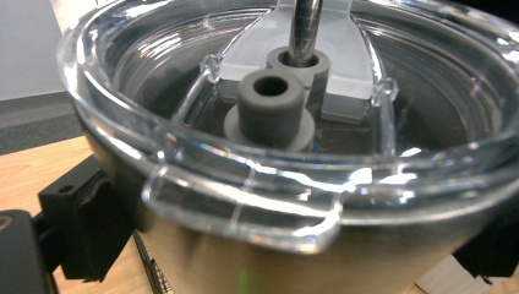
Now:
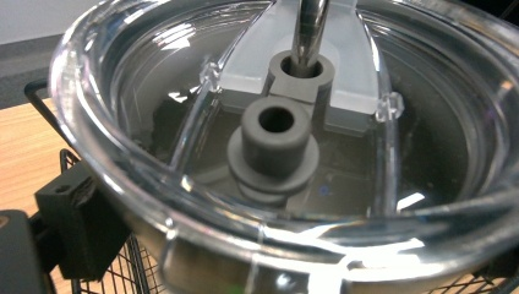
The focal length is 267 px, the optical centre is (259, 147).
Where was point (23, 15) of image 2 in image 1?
out of view
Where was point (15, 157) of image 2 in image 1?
[43, 174]
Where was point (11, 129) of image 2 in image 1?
[37, 159]
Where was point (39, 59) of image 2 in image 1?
out of view
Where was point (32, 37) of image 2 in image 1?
out of view
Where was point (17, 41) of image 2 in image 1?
out of view
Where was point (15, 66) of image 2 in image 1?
out of view
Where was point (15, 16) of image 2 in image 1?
out of view
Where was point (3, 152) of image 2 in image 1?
[34, 172]
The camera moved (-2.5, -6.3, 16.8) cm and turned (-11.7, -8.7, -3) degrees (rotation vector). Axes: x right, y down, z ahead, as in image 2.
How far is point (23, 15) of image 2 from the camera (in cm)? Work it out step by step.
Match in image 1: out of view, so can't triangulate
Estimated depth ≈ 122.4 cm
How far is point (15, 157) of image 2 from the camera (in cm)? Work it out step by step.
Match in image 1: (43, 174)
Lens distortion: small
Corrected for the turn = (43, 174) rotated by (11.7, 8.7, 3) degrees = (103, 110)
Disparity in x = 103 - 15 = 88 px
Pixels from centre = 103 - 259 = -156 px
Depth = (focal length × move right - pixels from centre × move ahead) / disparity = (267 × (-2.5) - (-156) × 16.8) / 88 = (-667.5 - (-2620.8)) / 88 = 1953.3 / 88 = 22.2 cm
